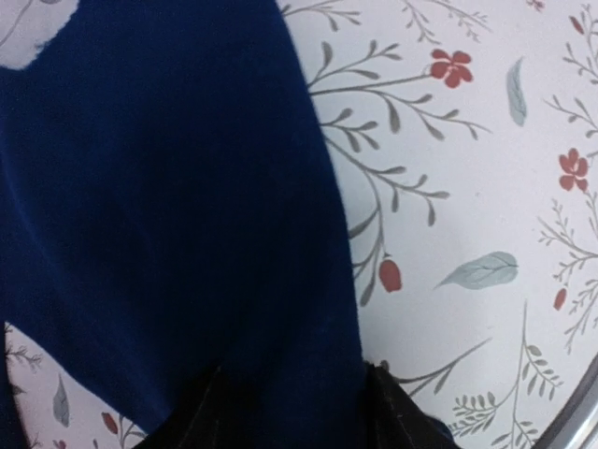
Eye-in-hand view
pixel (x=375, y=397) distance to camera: 7 cm
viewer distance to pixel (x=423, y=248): 10 cm
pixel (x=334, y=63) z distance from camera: 10 cm
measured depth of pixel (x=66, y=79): 11 cm
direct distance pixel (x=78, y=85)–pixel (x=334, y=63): 11 cm
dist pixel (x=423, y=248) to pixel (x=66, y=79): 16 cm
